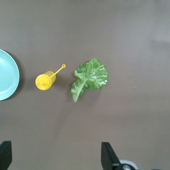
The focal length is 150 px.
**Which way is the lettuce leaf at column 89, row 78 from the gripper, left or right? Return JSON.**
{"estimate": "right"}

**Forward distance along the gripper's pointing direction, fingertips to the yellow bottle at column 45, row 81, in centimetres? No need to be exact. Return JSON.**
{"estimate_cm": 29}

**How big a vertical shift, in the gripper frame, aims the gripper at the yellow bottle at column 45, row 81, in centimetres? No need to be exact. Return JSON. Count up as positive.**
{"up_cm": 5}

